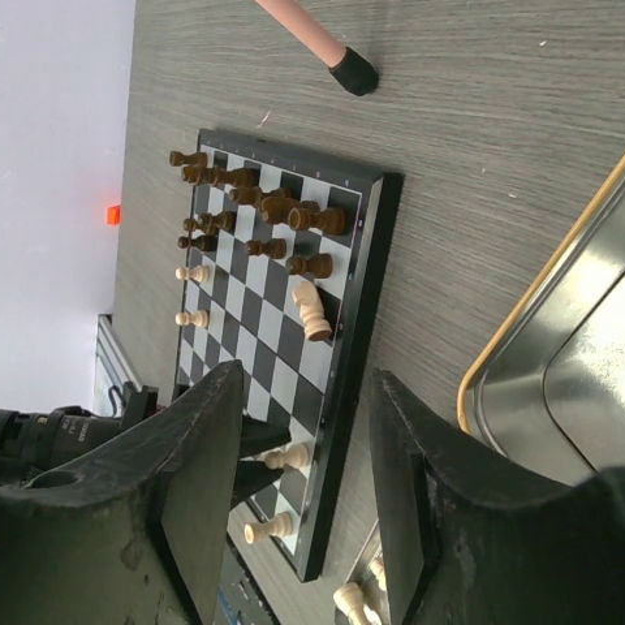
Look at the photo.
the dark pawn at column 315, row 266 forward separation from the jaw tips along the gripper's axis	0.163 metres
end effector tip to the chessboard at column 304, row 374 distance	0.231 metres
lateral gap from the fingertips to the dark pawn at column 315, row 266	0.004 metres to the right
